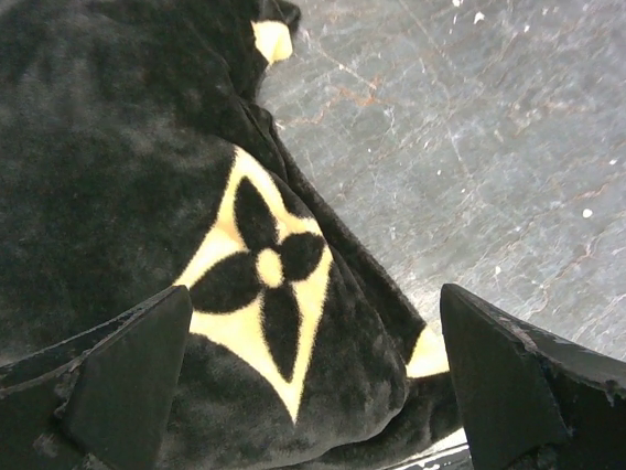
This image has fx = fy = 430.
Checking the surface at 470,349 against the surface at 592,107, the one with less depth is the surface at 470,349.
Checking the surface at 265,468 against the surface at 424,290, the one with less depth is the surface at 265,468.
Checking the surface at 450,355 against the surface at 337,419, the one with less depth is the surface at 450,355.
